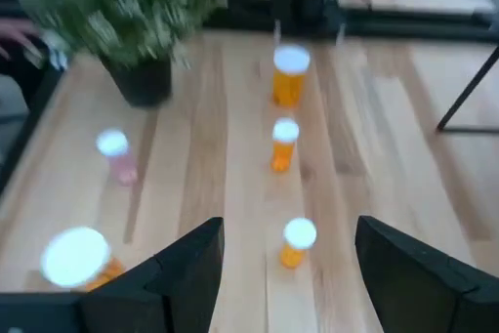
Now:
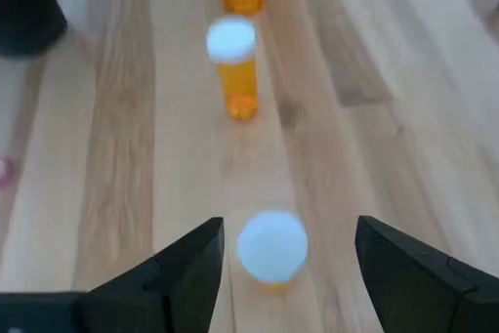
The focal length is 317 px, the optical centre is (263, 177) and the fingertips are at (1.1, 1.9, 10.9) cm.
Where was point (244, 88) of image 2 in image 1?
[286, 155]
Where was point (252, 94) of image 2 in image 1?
[288, 158]
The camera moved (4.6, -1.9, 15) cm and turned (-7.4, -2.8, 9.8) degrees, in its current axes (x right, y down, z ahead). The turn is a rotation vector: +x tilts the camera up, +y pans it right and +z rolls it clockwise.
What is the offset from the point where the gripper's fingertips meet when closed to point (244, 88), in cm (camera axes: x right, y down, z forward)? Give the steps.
Same point in image 1: (286, 155)
Lens distortion: small
Corrected for the turn = (286, 155) rotated by (7.4, 2.8, -9.8) degrees = (294, 108)
Parallax in x = 294 - 244 = 50 px
Pixels from centre = 294 - 263 = 31 px
Depth = (focal length · move right - pixels from centre · move ahead) / parallax = (317 · 4.6 - 31 · 15) / 50 = (1458.2 - 465) / 50 = 993.2 / 50 = 19.9 cm
Right of the camera = (x - centre x) · depth / focal length = (244 - 263) · 19.9 / 317 = -1.2 cm
Down from the camera = (y - centre y) · depth / focal length = (88 - 177) · 19.9 / 317 = -5.6 cm
Offset = (right, down, depth) - fingertips = (-1.2, -5.6, 19.9) - (1.1, 1.9, 10.9) = (-2.3, -7.5, 9.0) cm
Between the fingers? no
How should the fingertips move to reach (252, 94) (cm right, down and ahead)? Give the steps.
Same point in image 1: (288, 158)
Lens distortion: small
Corrected for the turn = (288, 158) rotated by (7.4, 2.8, -9.8) degrees = (297, 111)
Parallax in x = 297 - 252 = 45 px
Pixels from centre = 297 - 263 = 34 px
Depth = (focal length · move right - pixels from centre · move ahead) / parallax = (317 · 4.6 - 34 · 15) / 45 = (1458.2 - 510) / 45 = 948.2 / 45 = 21.1 cm
Right of the camera = (x - centre x) · depth / focal length = (252 - 263) · 21.1 / 317 = -0.7 cm
Down from the camera = (y - centre y) · depth / focal length = (94 - 177) · 21.1 / 317 = -5.5 cm
Offset = (right, down, depth) - fingertips = (-0.7, -5.5, 21.1) - (1.1, 1.9, 10.9) = (-1.8, -7.4, 10.2) cm
Between the fingers? no
